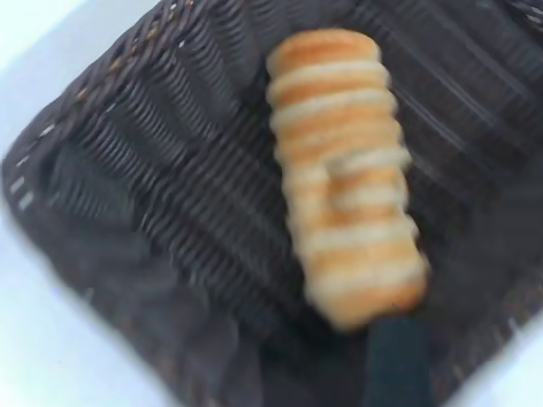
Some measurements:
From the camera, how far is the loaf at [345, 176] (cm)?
33.2
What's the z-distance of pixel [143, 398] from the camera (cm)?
37.0
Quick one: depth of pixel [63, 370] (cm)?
37.1
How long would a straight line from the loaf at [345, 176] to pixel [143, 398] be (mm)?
158
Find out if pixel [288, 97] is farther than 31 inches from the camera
no
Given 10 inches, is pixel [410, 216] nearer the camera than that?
no
